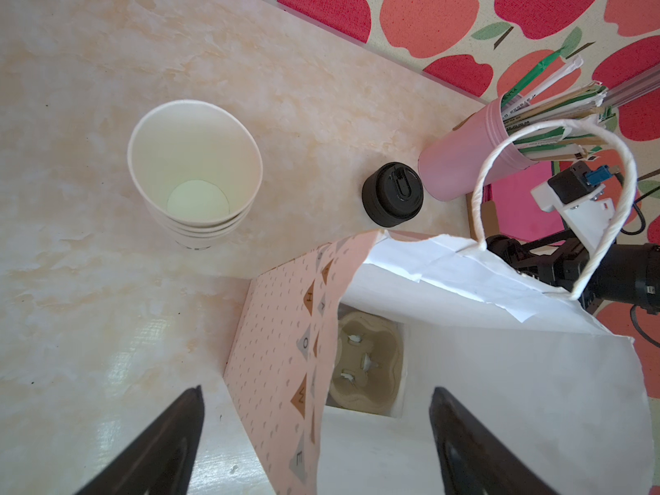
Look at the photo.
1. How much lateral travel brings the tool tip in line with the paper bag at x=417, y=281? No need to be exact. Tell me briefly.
For the paper bag: 6 centimeters to the right.
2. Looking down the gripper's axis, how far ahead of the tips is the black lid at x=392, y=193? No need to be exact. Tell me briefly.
32 centimeters more.
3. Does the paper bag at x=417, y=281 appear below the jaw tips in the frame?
No.
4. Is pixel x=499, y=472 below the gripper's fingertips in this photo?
Yes.
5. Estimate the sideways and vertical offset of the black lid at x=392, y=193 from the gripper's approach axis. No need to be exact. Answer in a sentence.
The gripper should go 11 centimeters to the right and 3 centimeters down.
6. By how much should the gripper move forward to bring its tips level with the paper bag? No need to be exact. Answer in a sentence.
The paper bag is 7 centimeters ahead.
